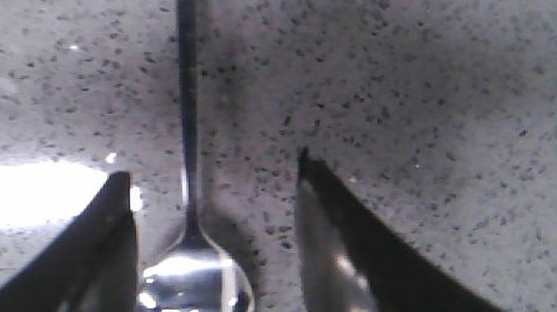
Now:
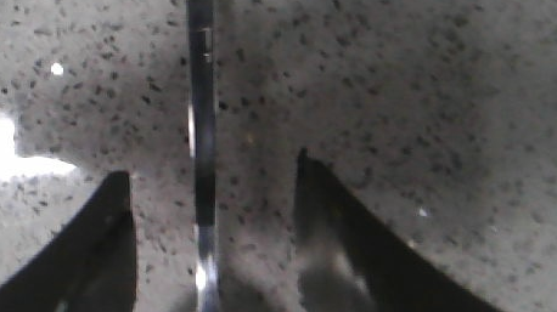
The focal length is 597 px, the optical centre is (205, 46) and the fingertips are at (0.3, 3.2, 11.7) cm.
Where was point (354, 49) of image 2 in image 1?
[304, 27]
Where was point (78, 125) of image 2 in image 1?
[89, 91]
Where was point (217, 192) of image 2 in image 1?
[199, 142]
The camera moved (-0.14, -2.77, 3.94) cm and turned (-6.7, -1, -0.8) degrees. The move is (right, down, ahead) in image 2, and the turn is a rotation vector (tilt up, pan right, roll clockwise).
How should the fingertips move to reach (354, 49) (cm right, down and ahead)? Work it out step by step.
Match in image 1: (304, 27)
Lens distortion: small
With the camera's turn undone = (304, 27) rotated by (6.7, 1, 0.8) degrees = (317, -42)
Shift in y = -42 - 49 = -91 px
Pixels from centre = -42 - 46 = -88 px
Depth = (focal length · move down - pixels from centre · move ahead) / shift = (597 · (-2.77) - (-88) · 3.94) / (-91) = (-1653.69 - (-346.72)) / (-91) = -1306.97 / (-91) = 14.4 cm
Right of the camera = (x - centre x) · depth / focal length = (354 - 205) · 14.4 / 597 = 3.6 cm
Down from the camera = (y - centre y) · depth / focal length = (49 - 46) · 14.4 / 597 = 0.1 cm
Offset = (right, down, depth) - fingertips = (3.6, 0.1, 14.4) - (0.3, 3.2, 11.7) = (3.3, -3.1, 2.7) cm
Between the fingers? no
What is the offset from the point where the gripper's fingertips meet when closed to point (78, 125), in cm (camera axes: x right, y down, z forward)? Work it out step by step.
Match in image 1: (89, 91)
Lens distortion: small
With the camera's turn undone = (89, 91) rotated by (6.7, 1, 0.8) degrees = (100, 20)
Shift in y = 20 - 125 = -105 px
Pixels from centre = 20 - 46 = -26 px
Depth = (focal length · move down - pixels from centre · move ahead) / shift = (597 · (-2.77) - (-26) · 3.94) / (-105) = (-1653.69 - (-102.44)) / (-105) = -1551.25 / (-105) = 14.8 cm
Right of the camera = (x - centre x) · depth / focal length = (78 - 205) · 14.8 / 597 = -3.1 cm
Down from the camera = (y - centre y) · depth / focal length = (125 - 46) · 14.8 / 597 = 2.0 cm
Offset = (right, down, depth) - fingertips = (-3.1, 2.0, 14.8) - (0.3, 3.2, 11.7) = (-3.4, -1.2, 3.1) cm
Between the fingers? no
